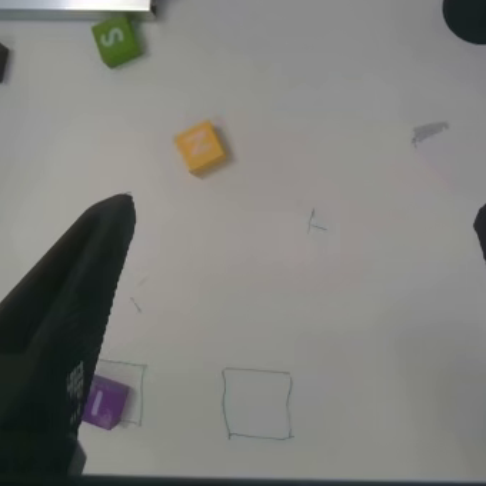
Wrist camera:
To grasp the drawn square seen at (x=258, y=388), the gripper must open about 48 mm.
